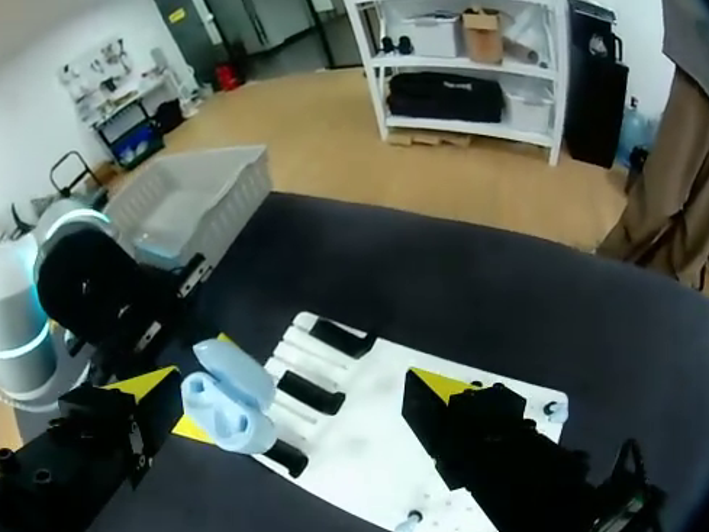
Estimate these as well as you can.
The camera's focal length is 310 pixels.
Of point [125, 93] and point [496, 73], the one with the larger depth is point [125, 93].
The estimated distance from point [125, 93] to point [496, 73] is 4289 mm.
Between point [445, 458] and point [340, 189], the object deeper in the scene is point [340, 189].
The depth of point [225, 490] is 219 mm.
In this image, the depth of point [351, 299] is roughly 337 mm.
